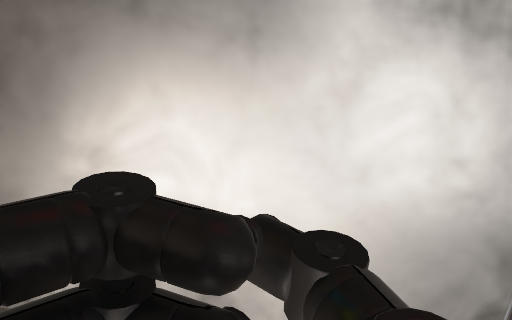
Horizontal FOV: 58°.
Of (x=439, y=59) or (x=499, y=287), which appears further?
(x=499, y=287)

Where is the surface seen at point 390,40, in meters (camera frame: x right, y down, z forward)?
(0.076, -0.067, 0.259)

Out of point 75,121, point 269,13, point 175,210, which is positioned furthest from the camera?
point 75,121

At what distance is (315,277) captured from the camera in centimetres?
10.8

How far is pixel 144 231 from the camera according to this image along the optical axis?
0.082 meters

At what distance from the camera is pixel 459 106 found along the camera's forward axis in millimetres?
272

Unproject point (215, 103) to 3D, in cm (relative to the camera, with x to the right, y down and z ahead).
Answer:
(-2.4, -3.4, 27.5)

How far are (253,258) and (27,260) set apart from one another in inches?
1.49

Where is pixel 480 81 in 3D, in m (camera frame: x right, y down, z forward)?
(0.130, -0.045, 0.266)

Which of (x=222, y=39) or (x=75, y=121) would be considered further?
(x=75, y=121)

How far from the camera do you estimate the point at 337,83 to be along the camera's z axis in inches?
10.59

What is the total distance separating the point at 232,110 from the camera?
0.908 ft

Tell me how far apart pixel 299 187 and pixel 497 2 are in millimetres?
153

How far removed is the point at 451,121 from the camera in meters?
0.276

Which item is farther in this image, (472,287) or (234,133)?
(472,287)

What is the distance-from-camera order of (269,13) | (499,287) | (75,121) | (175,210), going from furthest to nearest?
1. (499,287)
2. (75,121)
3. (269,13)
4. (175,210)

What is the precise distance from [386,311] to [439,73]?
0.205 m

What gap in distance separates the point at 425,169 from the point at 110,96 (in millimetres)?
199

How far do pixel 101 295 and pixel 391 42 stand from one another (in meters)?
0.218

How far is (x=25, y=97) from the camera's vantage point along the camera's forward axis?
0.908 ft

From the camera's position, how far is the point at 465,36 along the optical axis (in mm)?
257

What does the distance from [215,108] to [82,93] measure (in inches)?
3.14

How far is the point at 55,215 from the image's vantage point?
7.9cm
